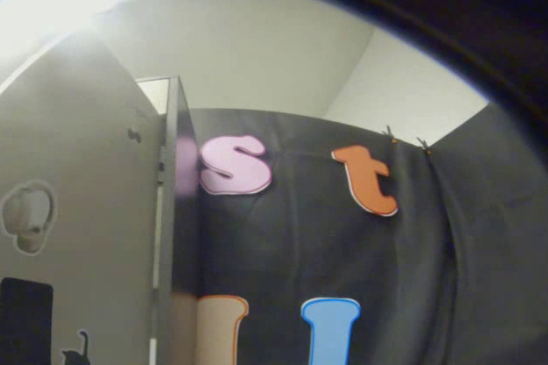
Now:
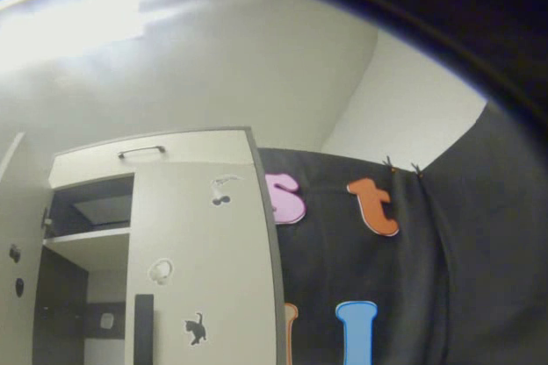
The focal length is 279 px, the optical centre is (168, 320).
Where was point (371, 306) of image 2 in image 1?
[351, 305]
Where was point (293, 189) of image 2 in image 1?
[258, 152]
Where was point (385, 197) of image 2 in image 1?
[382, 170]
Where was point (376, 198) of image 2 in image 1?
[370, 170]
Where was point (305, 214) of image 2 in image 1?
[270, 183]
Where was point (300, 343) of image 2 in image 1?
[250, 347]
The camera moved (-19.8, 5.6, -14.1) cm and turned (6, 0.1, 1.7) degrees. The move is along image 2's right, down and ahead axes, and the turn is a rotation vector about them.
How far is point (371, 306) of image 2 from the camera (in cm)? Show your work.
Same point in image 1: (351, 305)
Lens distortion: too large to triangulate
Depth ≈ 71.6 cm
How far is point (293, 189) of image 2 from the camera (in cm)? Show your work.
Same point in image 1: (258, 152)
Lens distortion: too large to triangulate
Depth ≈ 79.0 cm
